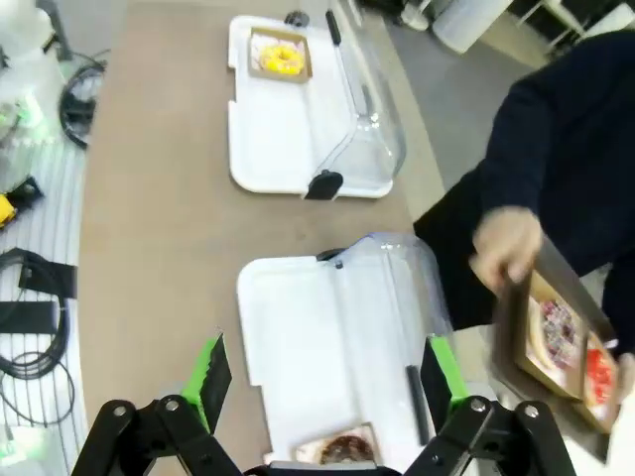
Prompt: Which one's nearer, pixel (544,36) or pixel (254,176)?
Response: Of pixel (254,176) and pixel (544,36), the one nearer the lens is pixel (254,176).

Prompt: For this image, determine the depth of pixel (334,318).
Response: Seen from the camera, pixel (334,318) lies at a depth of 21.8 inches.

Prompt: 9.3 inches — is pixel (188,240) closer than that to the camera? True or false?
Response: False

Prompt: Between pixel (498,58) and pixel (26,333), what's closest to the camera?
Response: Looking at pixel (498,58) and pixel (26,333), what sits nearer the lens is pixel (26,333).

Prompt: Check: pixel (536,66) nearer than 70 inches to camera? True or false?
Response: False

